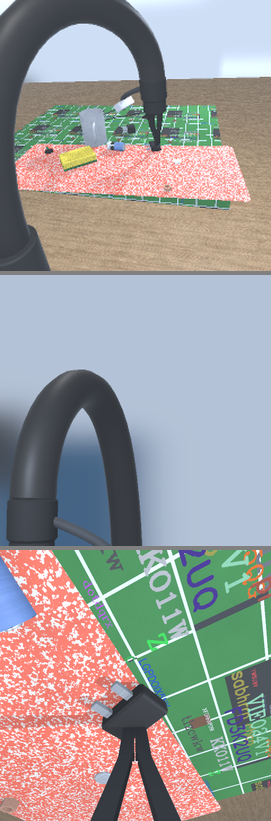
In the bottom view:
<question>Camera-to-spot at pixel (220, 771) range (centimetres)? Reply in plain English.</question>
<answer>20.0 cm, roughly.</answer>
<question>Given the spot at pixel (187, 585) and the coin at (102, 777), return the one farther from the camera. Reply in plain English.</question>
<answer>It's the coin at (102, 777).</answer>
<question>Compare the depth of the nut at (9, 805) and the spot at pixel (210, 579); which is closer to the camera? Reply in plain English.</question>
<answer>The spot at pixel (210, 579) sits closer.</answer>
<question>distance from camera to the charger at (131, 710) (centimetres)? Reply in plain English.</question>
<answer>Depth: 12.7 cm.</answer>
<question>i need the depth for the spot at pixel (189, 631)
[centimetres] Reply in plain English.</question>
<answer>Approximately 11.4 cm.</answer>
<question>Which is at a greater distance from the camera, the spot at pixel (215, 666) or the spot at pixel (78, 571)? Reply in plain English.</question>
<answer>It would be the spot at pixel (215, 666).</answer>
